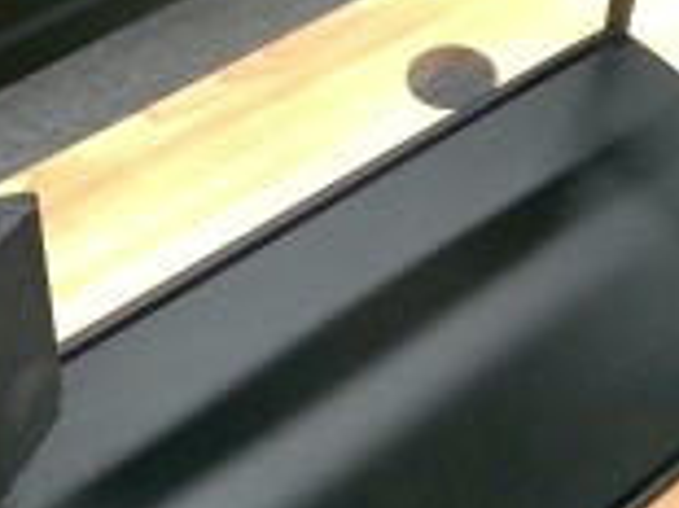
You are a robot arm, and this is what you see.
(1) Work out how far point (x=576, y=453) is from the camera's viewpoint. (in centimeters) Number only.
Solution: 38.2
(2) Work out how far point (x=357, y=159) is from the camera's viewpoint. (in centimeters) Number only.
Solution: 49.3
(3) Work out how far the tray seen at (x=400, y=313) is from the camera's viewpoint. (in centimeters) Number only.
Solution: 42.4
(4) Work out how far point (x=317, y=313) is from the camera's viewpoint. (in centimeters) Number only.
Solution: 42.7
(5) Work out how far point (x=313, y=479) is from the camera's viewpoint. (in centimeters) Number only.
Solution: 38.4
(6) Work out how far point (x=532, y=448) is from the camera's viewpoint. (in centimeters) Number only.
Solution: 38.4
